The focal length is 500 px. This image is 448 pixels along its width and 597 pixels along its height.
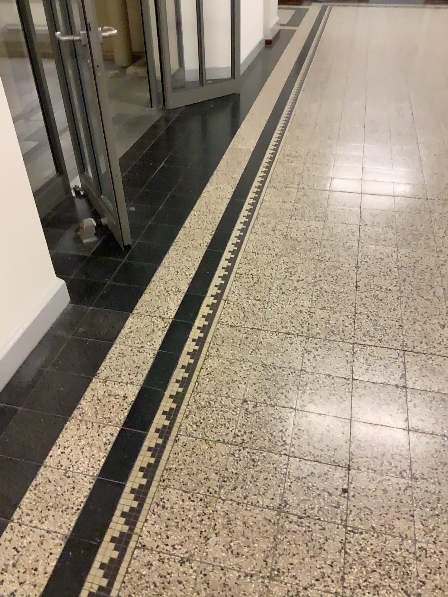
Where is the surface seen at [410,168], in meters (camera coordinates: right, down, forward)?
(1.32, -0.87, 3.47)

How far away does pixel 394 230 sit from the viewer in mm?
2824

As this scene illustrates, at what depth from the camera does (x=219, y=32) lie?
4.51 meters

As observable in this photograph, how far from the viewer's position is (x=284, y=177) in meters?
3.38

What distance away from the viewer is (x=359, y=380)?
1959mm

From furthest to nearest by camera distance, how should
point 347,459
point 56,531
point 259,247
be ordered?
point 259,247, point 347,459, point 56,531

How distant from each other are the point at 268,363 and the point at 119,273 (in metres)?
0.97

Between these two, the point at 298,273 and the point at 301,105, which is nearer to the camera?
the point at 298,273

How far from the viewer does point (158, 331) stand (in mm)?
2197

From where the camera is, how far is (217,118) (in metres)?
4.35

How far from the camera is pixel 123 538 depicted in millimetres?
1478

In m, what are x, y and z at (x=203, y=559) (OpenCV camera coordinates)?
(-0.06, 0.78, 1.44)

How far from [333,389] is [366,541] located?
1.91ft

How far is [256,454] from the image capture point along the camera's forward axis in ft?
5.59

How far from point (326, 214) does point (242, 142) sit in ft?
4.06

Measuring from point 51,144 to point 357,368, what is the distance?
2.25m

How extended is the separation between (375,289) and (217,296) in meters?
0.77

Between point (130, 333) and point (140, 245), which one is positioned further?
point (140, 245)

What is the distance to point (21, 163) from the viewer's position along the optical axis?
194 centimetres

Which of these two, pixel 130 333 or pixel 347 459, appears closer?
pixel 347 459

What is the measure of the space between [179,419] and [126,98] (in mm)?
3867

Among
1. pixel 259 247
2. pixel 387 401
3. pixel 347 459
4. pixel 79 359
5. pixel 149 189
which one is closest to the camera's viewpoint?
pixel 347 459

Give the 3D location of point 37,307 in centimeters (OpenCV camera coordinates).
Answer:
(-79, 7, 210)
